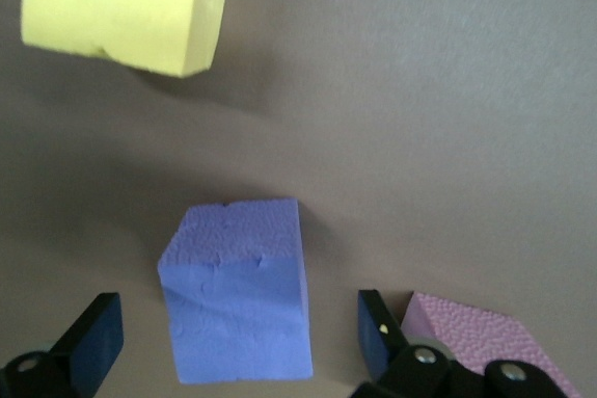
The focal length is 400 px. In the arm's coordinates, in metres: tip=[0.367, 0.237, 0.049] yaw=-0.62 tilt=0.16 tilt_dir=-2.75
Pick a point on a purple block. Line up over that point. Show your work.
Purple block: pixel (236, 299)
Going straight down, the gripper lands at: (240, 296)
Error right in the image ≈ 0.001 m
Error up in the image ≈ 0.006 m
Image right, in the arm's axes = (cos(yaw), sin(yaw)) = (cos(-0.62), sin(-0.62)) = (0.814, -0.581)
Image up, in the arm's axes = (-sin(yaw), cos(yaw)) = (0.581, 0.814)
Move = error right × image right + error up × image up = 0.001 × (0.814, -0.581) + 0.006 × (0.581, 0.814) = (0.004, 0.004) m
New position = tip + move = (0.367, 0.237) + (0.004, 0.004) = (0.371, 0.241) m
Length of the move = √(0.004² + 0.004²) = 0.006 m
Lined up before moving (within 0.02 m)? 0.006 < 0.02, so yes
